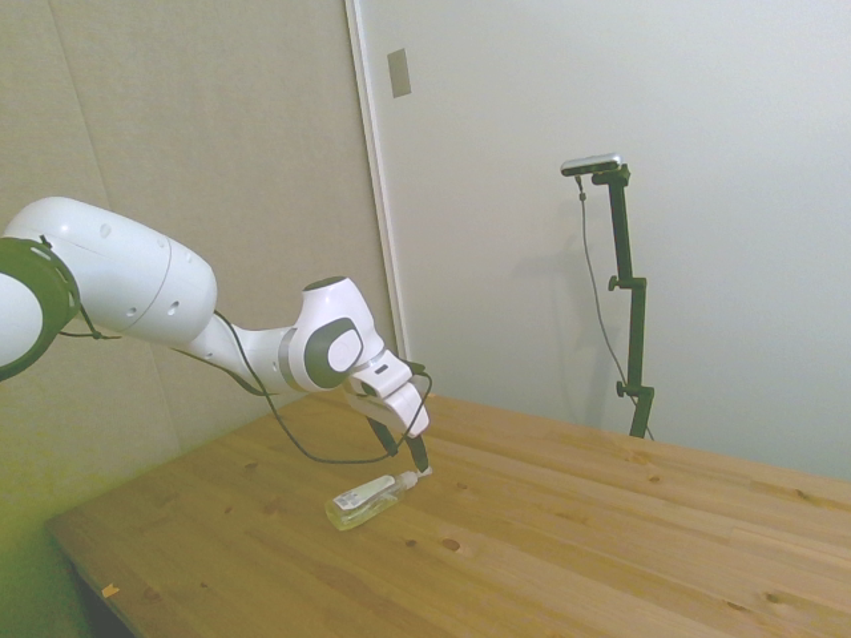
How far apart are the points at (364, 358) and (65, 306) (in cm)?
42.1
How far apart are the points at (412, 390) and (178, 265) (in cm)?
37.7
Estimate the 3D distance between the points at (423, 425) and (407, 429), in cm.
2.5
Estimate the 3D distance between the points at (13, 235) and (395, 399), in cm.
48.0
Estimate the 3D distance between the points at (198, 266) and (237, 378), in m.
0.24
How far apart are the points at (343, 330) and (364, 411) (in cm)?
22.2
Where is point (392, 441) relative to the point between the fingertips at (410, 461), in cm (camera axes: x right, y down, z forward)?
-3.1, -2.9, 2.3
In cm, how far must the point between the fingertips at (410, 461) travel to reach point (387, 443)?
5.2
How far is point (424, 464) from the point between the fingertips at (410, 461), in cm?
5.2
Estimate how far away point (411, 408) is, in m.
0.77
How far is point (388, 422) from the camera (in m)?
0.82
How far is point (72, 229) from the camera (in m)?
0.45
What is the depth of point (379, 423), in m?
0.90
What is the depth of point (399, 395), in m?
0.77
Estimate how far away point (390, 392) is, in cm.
75.5
